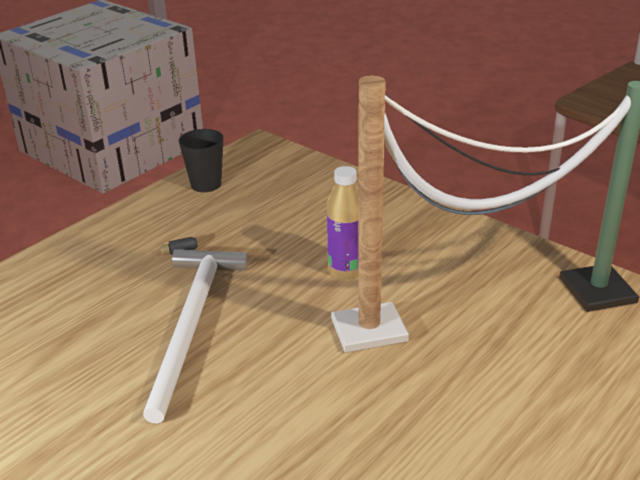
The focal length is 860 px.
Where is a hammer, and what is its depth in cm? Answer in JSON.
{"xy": [188, 320], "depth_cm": 114.9}
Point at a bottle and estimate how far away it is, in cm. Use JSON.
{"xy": [343, 225], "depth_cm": 120.5}
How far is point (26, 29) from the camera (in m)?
2.91
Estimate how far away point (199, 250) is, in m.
1.29
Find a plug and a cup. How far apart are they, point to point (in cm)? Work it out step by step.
Plug: pixel (179, 245), depth ≈ 130.9 cm
Cup: pixel (203, 159), depth ≈ 142.9 cm
Difference across the image ≈ 14.3 cm
Depth difference = 142.9 − 130.9 = 12.0 cm
Distance = √(difference across the image² + depth difference²) = √(14.3² + 12.0²) = 18.7 cm
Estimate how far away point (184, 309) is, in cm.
117.1
